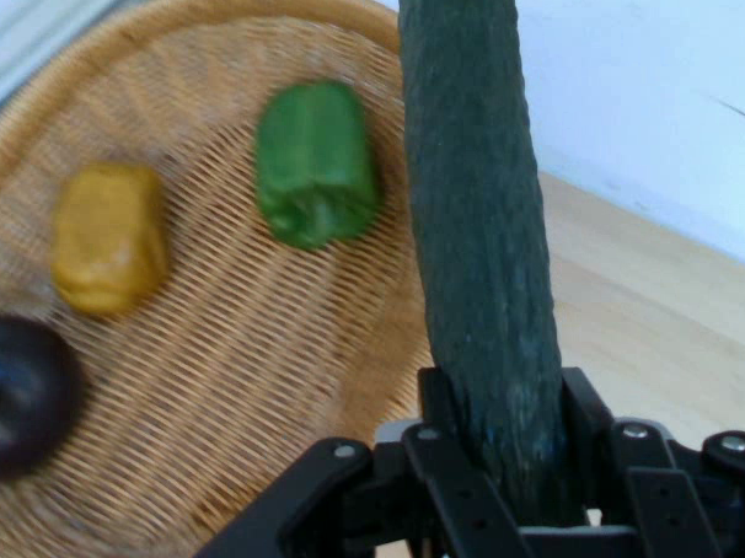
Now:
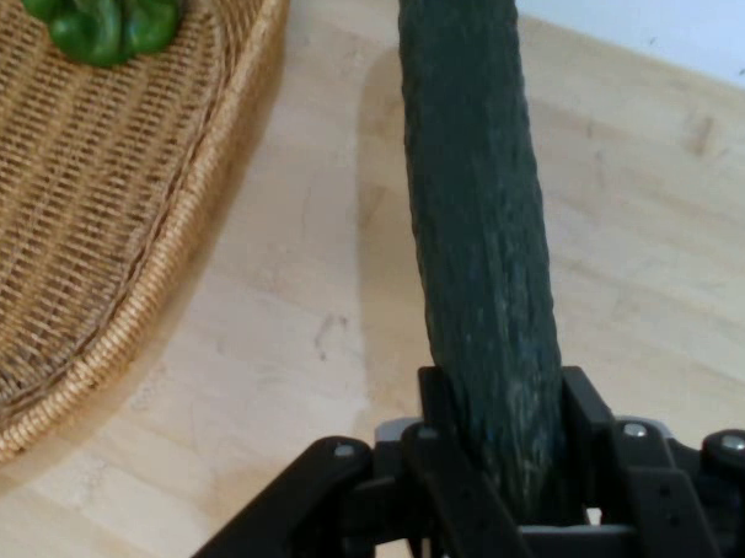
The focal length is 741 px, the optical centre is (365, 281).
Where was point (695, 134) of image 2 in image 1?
out of view
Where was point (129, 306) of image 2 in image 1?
hidden
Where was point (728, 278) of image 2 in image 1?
out of view
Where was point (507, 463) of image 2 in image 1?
moved
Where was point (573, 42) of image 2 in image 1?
[722, 267]
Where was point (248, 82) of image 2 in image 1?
hidden
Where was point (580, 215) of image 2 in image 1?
hidden
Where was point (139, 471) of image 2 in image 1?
out of view
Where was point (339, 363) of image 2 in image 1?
hidden
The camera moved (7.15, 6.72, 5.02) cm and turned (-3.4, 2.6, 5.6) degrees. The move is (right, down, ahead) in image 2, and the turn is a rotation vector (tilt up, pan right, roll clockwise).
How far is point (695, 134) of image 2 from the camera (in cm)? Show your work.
In image 1: out of view, so can't triangulate
Estimated depth: about 34.7 cm
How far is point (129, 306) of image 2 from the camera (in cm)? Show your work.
In image 1: hidden, so can't triangulate
Estimated depth: about 27.9 cm
